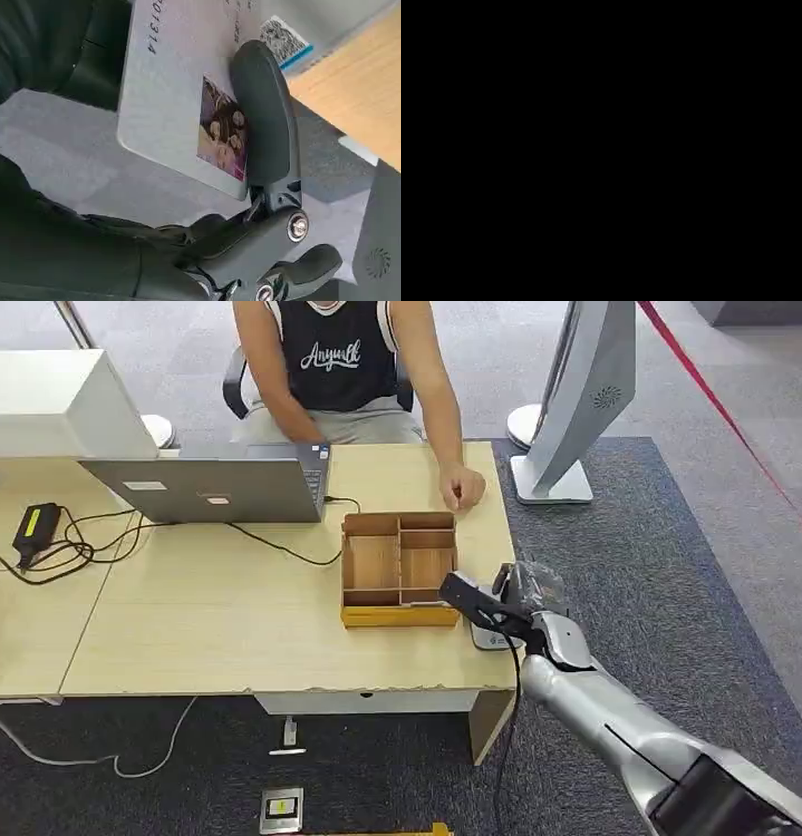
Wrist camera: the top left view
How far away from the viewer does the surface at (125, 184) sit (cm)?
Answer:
The surface at (125, 184) is at a depth of 221.8 centimeters.
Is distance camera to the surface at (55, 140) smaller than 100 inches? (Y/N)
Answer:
Y.
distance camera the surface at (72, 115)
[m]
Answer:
The distance between the lens and the surface at (72, 115) is 1.750 meters.
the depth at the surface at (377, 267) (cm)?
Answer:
The surface at (377, 267) has a depth from the camera of 116.9 centimeters.
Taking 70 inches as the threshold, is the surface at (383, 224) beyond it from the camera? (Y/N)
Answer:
N.
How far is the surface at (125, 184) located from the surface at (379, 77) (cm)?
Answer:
The distance separating the surface at (125, 184) and the surface at (379, 77) is roughly 206.6 centimeters.
